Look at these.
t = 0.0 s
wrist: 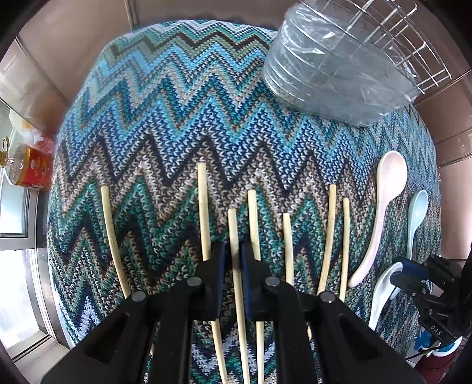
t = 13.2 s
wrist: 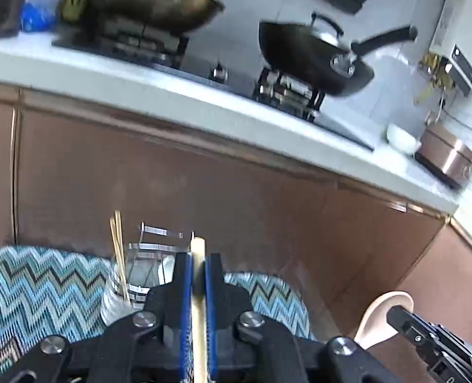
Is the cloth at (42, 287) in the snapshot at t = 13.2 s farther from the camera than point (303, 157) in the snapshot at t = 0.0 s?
Yes.
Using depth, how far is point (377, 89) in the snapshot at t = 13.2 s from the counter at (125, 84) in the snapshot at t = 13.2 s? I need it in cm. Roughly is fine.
113
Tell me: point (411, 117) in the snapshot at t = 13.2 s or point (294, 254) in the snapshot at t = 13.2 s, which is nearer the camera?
point (294, 254) in the snapshot at t = 13.2 s
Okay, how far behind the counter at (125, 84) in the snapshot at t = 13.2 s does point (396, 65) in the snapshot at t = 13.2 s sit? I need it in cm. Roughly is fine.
75
